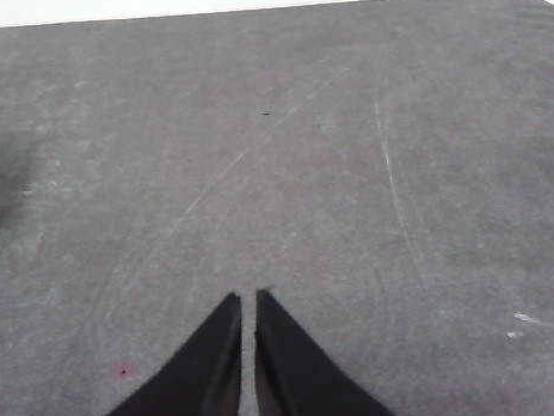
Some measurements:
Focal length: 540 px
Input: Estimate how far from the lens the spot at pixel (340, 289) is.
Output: 29.3 centimetres
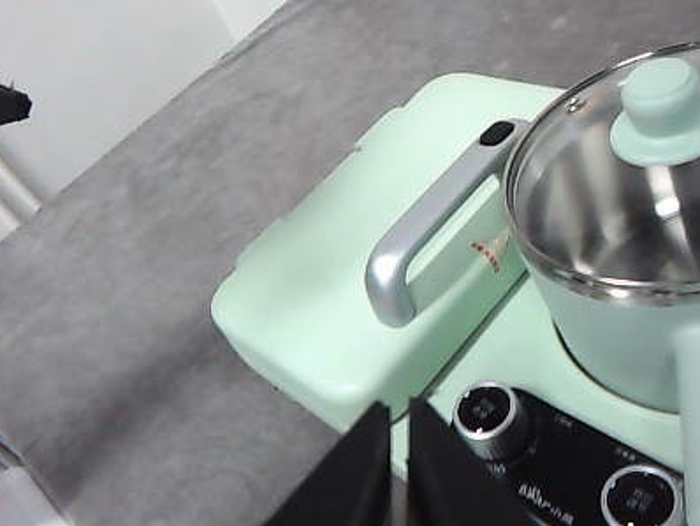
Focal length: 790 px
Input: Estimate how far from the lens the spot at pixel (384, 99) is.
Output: 76.7 centimetres
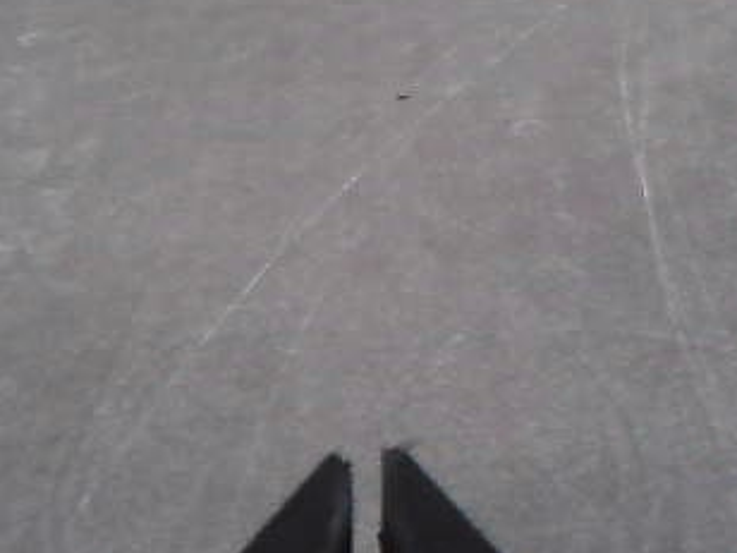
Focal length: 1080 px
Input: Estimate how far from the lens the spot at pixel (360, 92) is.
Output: 46.2 centimetres
